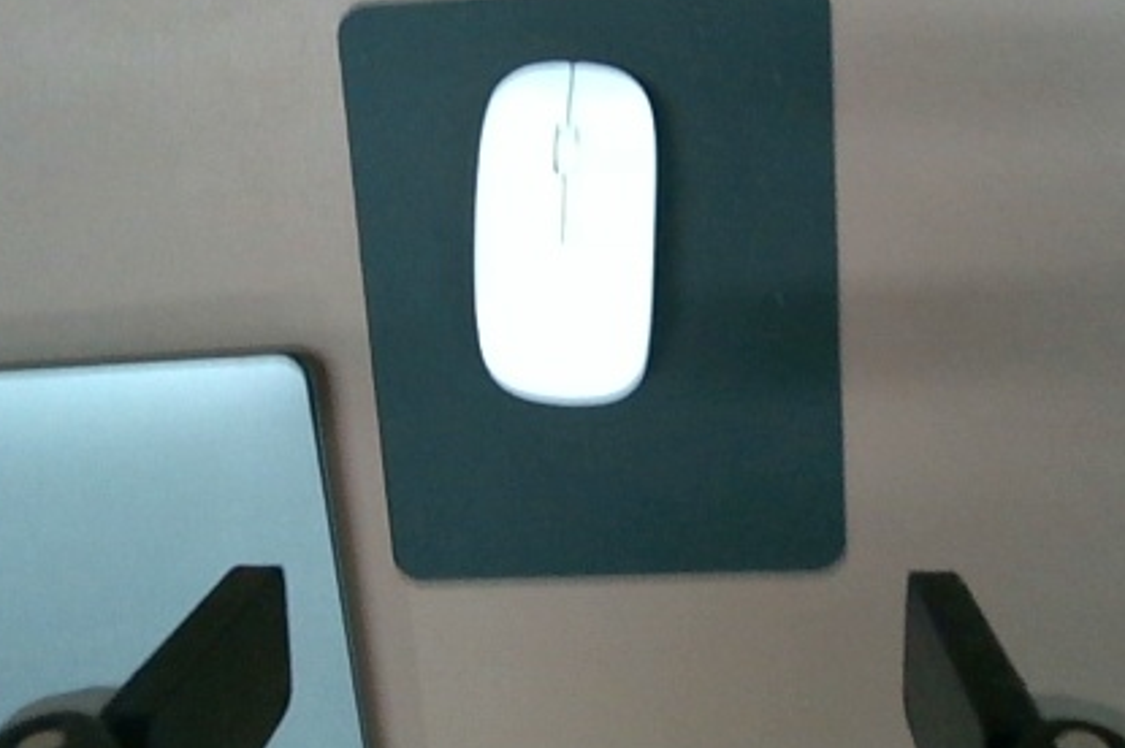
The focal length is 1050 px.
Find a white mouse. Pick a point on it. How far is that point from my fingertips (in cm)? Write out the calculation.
Where the fingertips would meet: at (596, 625), depth ≈ 16.4 cm
White mouse: at (565, 136), depth ≈ 33.5 cm
Forward = object depth − fingertip depth = 33.5 − 16.4 = 17.1 cm
Right of the fingertips ≈ -2.0 cm
Down from the fingertips ≈ -9.1 cm
Distance = √(forward² + right² + down²) = √(17.1² + (-2.0)² + (-9.1)²) = 19.5 cm
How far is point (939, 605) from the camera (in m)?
0.14
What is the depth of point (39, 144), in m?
0.36
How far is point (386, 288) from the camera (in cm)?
36.6
